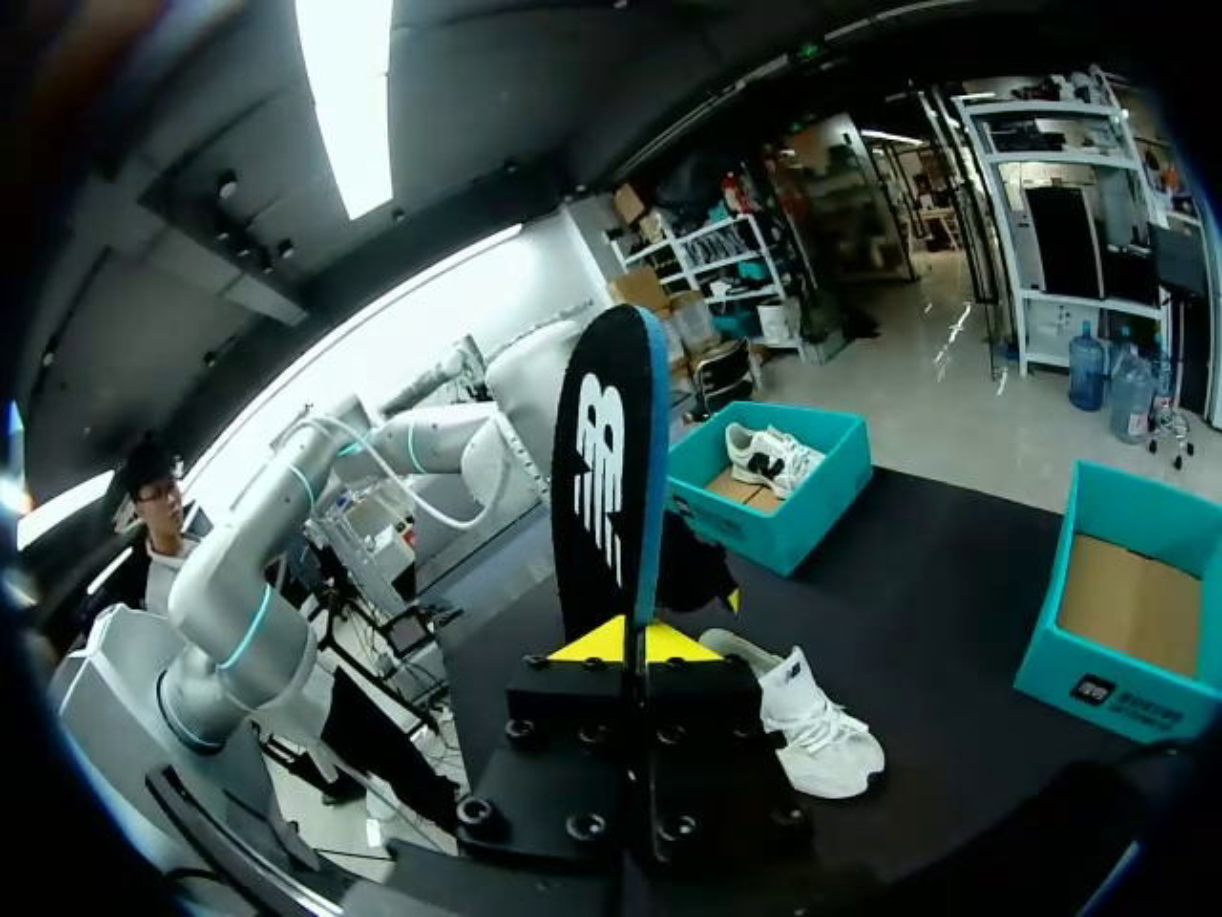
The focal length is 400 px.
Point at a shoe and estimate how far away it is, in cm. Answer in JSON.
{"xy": [766, 457], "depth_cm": 79.8}
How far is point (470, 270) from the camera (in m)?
3.997
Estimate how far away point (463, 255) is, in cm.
388.2
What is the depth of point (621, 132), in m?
3.072
